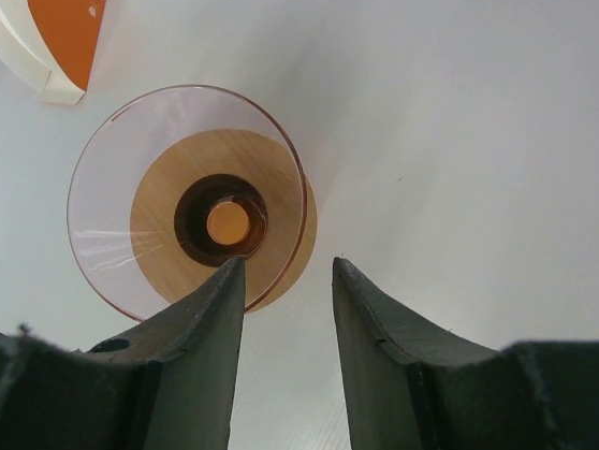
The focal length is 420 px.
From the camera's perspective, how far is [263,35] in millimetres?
426

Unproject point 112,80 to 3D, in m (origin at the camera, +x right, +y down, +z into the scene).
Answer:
(-0.196, -0.152, 0.431)

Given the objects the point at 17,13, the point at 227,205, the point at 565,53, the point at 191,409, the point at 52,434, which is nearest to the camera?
the point at 52,434

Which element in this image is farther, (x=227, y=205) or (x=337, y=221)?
(x=337, y=221)

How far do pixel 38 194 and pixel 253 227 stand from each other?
28.1 cm

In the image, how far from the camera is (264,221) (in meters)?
0.264

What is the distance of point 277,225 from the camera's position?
259 millimetres

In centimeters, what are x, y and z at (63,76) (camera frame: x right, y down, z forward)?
(-23.6, -14.8, 40.9)

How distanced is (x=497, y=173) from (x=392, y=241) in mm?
118

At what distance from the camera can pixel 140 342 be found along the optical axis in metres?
0.078

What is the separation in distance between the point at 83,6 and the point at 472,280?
1.520 ft

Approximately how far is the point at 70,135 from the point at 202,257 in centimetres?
26.4

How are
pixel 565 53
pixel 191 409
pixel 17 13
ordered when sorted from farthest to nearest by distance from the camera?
pixel 565 53 → pixel 17 13 → pixel 191 409

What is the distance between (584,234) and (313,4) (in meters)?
0.342

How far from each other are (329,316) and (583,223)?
24.8cm

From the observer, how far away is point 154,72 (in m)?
0.429

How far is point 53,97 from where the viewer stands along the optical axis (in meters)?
0.428

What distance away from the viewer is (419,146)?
403 mm

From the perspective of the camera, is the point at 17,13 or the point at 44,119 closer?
the point at 17,13

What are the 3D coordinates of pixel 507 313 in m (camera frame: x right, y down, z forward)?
(0.187, 0.079, 0.381)

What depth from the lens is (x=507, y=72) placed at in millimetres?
406

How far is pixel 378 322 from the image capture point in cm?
8.8

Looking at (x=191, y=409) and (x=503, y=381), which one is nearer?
(x=503, y=381)
